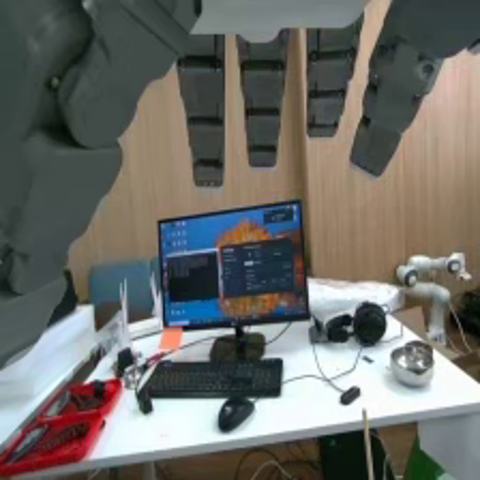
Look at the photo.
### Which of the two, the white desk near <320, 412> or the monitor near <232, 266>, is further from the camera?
the monitor

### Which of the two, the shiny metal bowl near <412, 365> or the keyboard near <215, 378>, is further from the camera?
the keyboard

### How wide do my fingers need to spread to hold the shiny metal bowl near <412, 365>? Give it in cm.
about 11.4 centimetres

